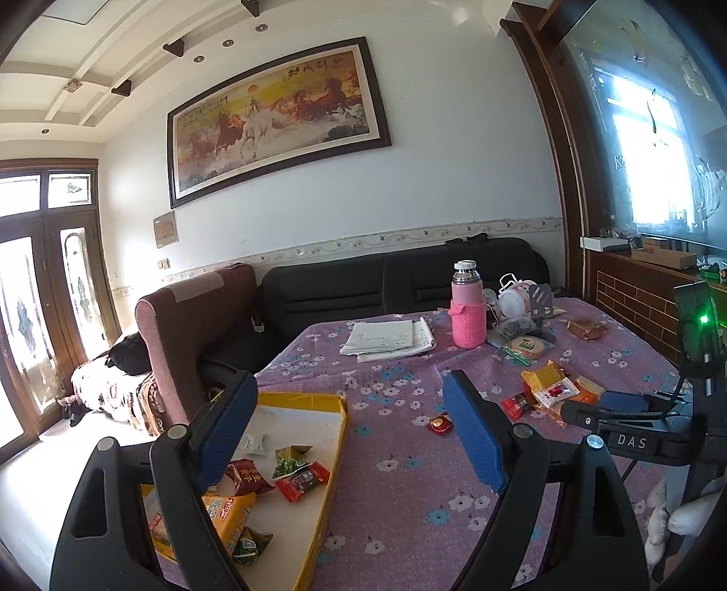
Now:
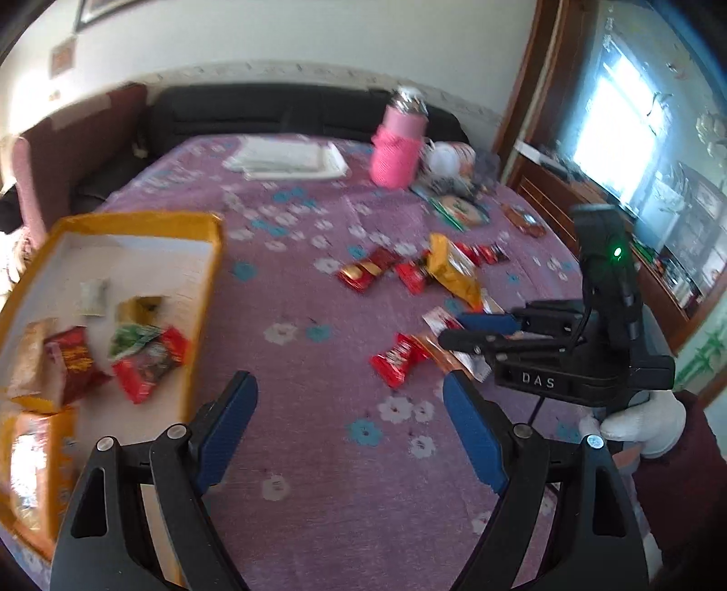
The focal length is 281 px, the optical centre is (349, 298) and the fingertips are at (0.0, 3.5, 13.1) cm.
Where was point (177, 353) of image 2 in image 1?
[320, 476]
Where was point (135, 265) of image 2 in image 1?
[285, 426]
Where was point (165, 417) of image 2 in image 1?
[310, 510]
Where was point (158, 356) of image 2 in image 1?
[307, 477]
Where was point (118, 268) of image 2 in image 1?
[272, 427]
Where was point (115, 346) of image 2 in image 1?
[277, 472]
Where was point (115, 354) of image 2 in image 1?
[277, 476]
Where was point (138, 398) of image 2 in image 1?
[292, 499]
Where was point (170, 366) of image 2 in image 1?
[315, 483]
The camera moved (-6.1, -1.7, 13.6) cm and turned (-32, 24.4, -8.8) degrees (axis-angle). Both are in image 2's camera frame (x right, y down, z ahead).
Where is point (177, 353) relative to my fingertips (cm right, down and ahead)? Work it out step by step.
In image 1: (320, 476)
Lens distortion: too large to triangulate
Depth ≈ 17.2 cm
Right of the camera ≈ -12.4 cm
Down from the camera ≈ 4.0 cm
From the fingertips = (right, down, depth) - fingertips = (-12.4, 4.0, 17.2) - (0.0, 3.5, 13.1) = (-12.4, 0.5, 4.1) cm
Between the fingers? no
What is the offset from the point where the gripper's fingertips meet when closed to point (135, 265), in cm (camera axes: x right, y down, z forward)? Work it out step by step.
In image 1: (285, 426)
Lens distortion: too large to triangulate
Depth ≈ 22.9 cm
Right of the camera ≈ -22.5 cm
Down from the camera ≈ -3.5 cm
From the fingertips = (right, down, depth) - fingertips = (-22.5, -3.5, 22.9) - (0.0, 3.5, 13.1) = (-22.5, -7.0, 9.8) cm
Between the fingers? no
